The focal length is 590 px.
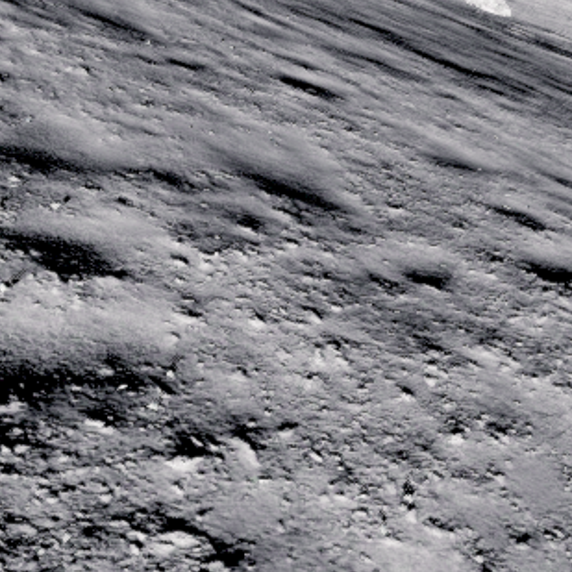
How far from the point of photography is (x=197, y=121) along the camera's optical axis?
559 cm

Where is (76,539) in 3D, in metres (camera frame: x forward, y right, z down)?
(2.04, -0.69, 0.86)

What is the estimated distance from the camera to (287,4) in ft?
38.4

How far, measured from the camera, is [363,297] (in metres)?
3.74

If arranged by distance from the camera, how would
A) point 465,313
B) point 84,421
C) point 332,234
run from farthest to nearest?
point 332,234, point 465,313, point 84,421

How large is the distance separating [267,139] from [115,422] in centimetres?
369

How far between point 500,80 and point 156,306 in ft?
34.3

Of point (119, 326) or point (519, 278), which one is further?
point (519, 278)

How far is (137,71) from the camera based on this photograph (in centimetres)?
633

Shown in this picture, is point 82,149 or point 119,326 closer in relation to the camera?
point 119,326

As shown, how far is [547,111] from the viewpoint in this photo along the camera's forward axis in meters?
10.3

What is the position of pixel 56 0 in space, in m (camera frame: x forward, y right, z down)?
(7.69, -2.54, -3.20)

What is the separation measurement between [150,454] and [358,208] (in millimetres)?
3009

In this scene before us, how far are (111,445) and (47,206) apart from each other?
6.27 feet

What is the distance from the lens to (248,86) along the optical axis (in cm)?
687

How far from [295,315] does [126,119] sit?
2690 mm

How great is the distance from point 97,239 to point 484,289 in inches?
102

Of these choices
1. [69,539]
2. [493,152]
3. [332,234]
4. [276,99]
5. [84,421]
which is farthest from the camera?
[493,152]

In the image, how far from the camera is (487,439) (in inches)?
112

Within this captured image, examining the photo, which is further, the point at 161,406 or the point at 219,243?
the point at 219,243

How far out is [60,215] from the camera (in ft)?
12.4

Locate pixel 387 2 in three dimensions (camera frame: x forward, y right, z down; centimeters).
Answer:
(1611, 278, -729)

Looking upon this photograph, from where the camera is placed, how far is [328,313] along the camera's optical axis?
138 inches
